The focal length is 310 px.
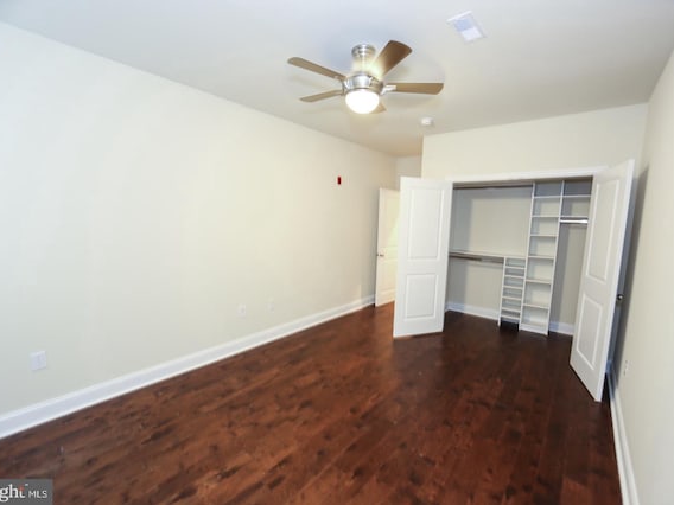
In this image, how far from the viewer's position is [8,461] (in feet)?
6.53

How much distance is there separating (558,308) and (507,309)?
2.07 ft

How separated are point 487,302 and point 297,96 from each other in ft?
13.3

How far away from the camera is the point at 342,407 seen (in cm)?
252

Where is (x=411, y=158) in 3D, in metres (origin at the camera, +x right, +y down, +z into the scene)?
(1.38, -1.74, 5.69)

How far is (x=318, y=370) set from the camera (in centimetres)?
311

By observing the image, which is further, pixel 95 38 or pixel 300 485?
pixel 95 38

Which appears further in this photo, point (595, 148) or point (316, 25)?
point (595, 148)

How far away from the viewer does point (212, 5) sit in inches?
69.8

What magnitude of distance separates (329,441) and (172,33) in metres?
2.90

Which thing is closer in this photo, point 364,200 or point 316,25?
point 316,25

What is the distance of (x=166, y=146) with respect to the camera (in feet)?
9.17

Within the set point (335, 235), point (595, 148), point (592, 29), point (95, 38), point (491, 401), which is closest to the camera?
point (592, 29)

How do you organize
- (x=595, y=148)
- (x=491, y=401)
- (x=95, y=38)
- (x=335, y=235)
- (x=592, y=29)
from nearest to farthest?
1. (x=592, y=29)
2. (x=95, y=38)
3. (x=491, y=401)
4. (x=595, y=148)
5. (x=335, y=235)

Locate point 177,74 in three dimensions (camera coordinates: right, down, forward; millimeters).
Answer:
(-1320, -1487, 2656)

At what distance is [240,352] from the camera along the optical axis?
350 centimetres

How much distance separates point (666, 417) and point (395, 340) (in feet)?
8.75

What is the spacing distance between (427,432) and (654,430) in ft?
4.12

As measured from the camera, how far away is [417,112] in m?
3.26

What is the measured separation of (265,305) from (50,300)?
75.0 inches

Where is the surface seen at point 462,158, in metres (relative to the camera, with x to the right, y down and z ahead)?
(1.62, -1.21, 3.94)

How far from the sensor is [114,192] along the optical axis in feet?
8.37

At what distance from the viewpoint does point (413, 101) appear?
2.96 m
